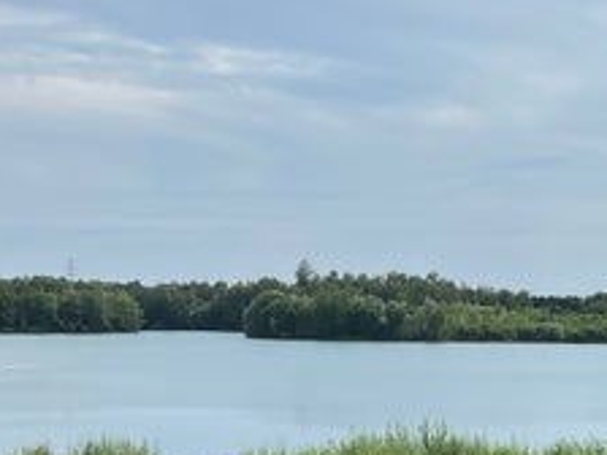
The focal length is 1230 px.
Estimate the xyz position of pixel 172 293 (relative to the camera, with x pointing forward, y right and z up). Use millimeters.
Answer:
(57183, -5957, -3067)

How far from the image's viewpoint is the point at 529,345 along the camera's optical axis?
58.8m

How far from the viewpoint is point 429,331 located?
191 ft

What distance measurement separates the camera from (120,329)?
2170 inches

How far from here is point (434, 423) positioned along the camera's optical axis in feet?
66.0

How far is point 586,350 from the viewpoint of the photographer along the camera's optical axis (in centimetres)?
5546

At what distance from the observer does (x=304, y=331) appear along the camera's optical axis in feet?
189

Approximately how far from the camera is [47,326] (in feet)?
166

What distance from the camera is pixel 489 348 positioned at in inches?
2350

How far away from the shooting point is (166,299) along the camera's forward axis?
187ft
